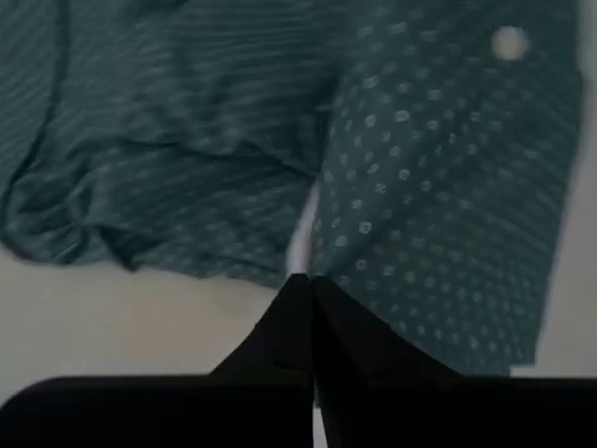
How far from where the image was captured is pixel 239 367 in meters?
0.060

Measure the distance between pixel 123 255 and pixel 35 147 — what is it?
0.275 feet

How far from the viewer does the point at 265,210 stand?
0.223m

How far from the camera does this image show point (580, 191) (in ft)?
0.798

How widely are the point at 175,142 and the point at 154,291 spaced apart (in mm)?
91

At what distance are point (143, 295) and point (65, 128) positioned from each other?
0.353 feet

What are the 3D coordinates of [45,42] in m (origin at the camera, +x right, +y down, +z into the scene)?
(-0.155, -0.111, 0.240)

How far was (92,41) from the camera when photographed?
0.233 metres

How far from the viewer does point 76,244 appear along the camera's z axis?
0.230m

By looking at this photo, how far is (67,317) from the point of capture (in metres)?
0.238

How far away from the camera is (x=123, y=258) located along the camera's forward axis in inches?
9.14

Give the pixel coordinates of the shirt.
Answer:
(381,187)

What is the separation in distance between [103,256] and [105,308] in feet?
0.102

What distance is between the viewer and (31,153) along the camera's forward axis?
232 millimetres

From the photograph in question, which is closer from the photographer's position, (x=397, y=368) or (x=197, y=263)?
(x=397, y=368)

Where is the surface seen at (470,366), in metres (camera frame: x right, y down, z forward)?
(0.090, 0.075, 0.212)

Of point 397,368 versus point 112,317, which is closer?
point 397,368
